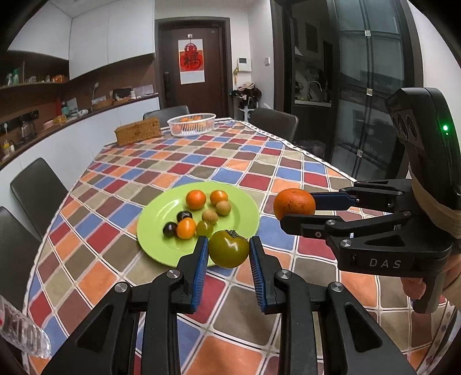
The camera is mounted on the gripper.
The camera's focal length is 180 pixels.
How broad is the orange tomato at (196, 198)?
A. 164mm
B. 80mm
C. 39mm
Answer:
C. 39mm
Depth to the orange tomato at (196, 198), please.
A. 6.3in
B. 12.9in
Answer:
B. 12.9in
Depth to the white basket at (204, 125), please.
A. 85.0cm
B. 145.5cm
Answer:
A. 85.0cm
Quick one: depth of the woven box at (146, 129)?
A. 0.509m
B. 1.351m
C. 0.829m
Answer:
C. 0.829m
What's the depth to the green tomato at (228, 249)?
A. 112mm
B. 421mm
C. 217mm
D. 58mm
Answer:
A. 112mm
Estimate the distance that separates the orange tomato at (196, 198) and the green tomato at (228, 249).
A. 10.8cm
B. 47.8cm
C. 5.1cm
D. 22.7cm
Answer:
D. 22.7cm
